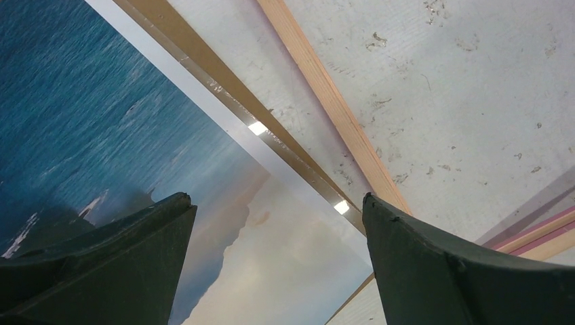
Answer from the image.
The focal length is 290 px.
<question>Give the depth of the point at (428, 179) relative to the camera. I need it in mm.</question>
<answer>Estimated at 286mm.</answer>
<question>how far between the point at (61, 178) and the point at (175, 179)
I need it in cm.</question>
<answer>Approximately 9.7cm.</answer>
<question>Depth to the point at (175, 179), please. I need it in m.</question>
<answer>Estimated at 0.261m.</answer>
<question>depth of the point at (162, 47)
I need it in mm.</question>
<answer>Maybe 255mm.</answer>
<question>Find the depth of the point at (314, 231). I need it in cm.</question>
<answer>I'd estimate 27.5cm.</answer>
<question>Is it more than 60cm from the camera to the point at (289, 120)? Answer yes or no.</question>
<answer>No.</answer>
